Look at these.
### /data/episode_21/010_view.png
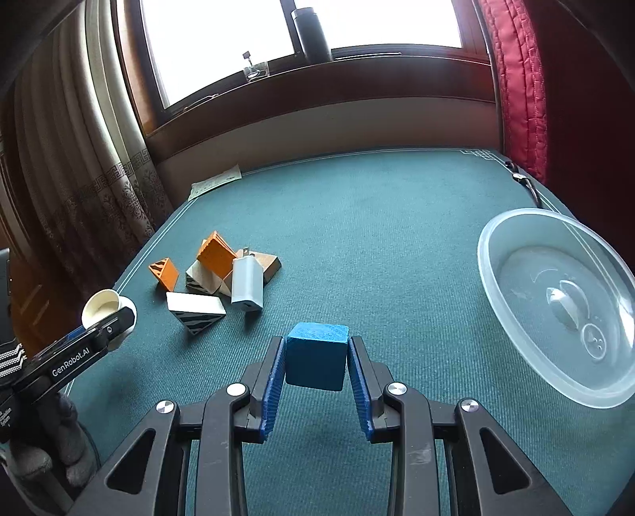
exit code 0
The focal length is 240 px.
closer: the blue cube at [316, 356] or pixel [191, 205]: blue cube at [316, 356]
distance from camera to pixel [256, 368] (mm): 91
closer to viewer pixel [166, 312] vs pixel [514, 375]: pixel [514, 375]
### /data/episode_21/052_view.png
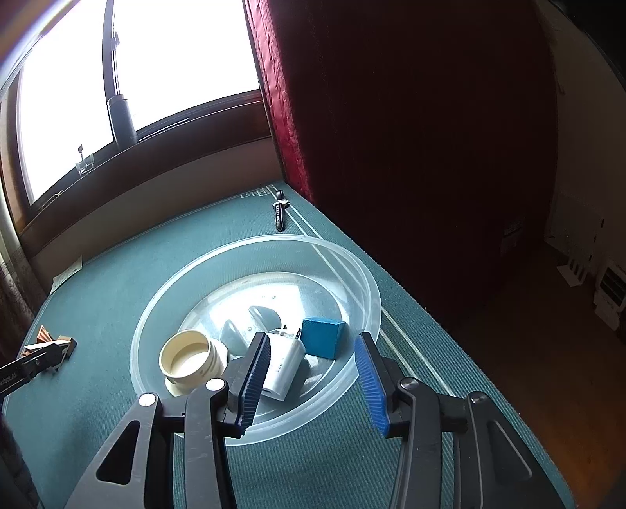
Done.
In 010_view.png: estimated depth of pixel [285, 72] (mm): 439
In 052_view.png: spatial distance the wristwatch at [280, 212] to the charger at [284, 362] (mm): 292
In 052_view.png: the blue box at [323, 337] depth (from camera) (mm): 184
